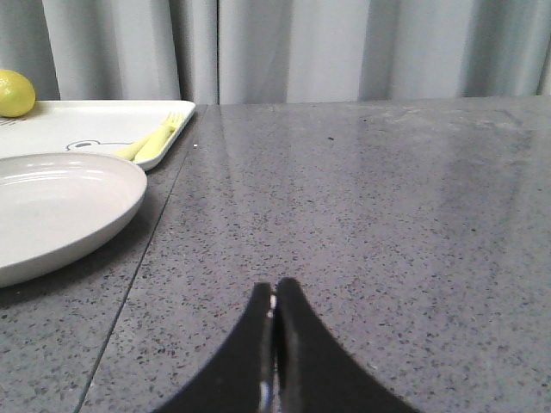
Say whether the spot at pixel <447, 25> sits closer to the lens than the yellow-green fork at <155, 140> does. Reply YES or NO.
NO
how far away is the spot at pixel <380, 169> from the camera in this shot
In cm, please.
~42.7 cm
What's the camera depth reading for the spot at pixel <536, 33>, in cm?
~67.3 cm
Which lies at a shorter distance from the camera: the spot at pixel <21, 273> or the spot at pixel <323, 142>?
the spot at pixel <21, 273>
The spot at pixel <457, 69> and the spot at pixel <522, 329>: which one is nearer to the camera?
the spot at pixel <522, 329>
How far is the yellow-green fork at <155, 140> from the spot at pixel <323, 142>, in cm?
~19.5 cm
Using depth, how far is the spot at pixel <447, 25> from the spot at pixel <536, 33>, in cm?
~14.3 cm
